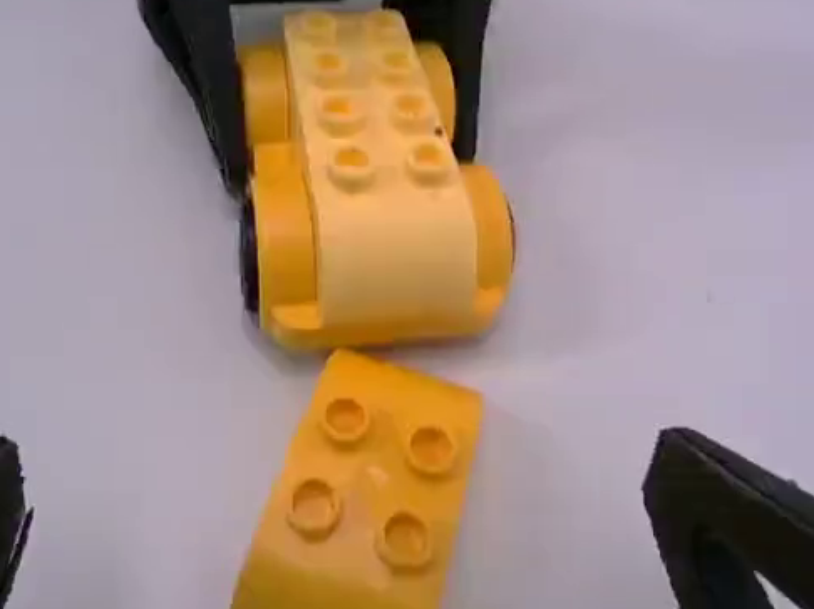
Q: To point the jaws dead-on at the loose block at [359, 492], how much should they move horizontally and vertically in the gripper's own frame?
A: Right by 0.2 in, then down by 0.8 in.
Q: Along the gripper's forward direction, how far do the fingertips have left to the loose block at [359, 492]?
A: 0.6 in.
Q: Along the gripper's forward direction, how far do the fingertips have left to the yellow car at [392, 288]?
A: 1.9 in.
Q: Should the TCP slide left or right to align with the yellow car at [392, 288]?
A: Right.
